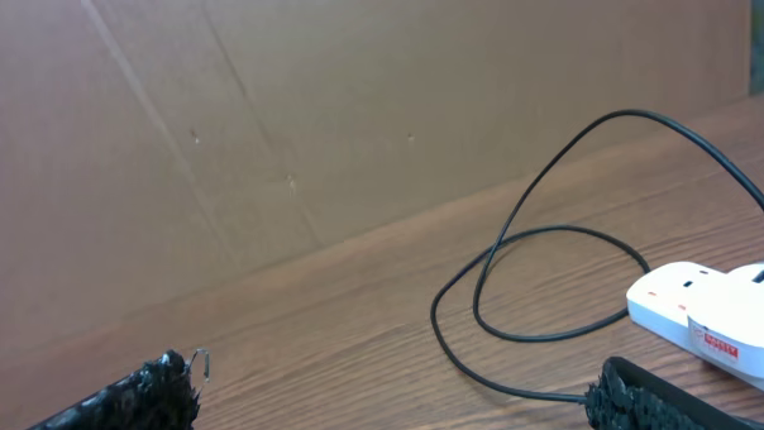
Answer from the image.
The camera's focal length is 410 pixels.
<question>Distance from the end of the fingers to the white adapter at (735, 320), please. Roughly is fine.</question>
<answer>9 inches</answer>
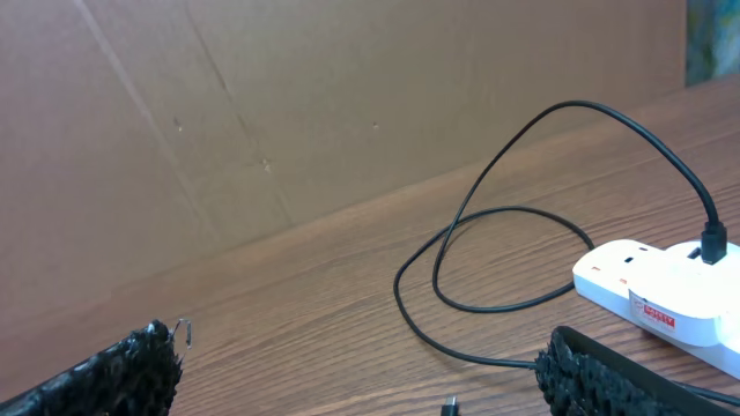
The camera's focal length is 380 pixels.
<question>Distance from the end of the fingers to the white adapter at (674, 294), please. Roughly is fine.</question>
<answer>9 inches</answer>
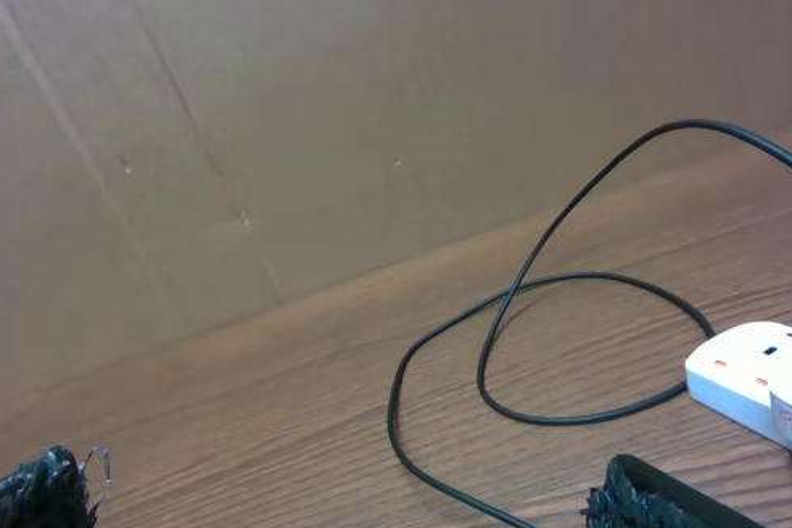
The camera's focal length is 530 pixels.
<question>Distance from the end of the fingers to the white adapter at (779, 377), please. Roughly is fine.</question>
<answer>10 inches</answer>
